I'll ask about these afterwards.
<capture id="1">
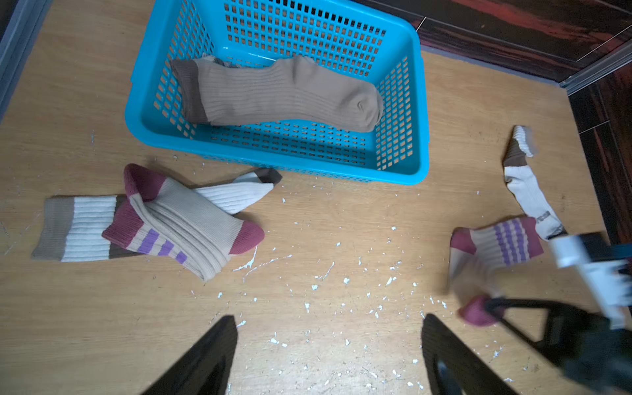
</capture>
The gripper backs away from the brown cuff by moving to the right.
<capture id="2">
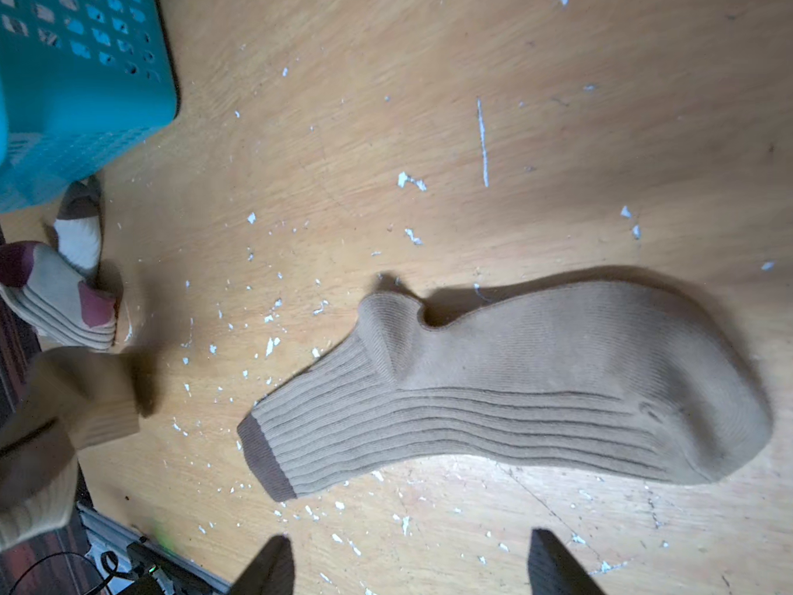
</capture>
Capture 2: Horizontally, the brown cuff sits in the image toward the left.
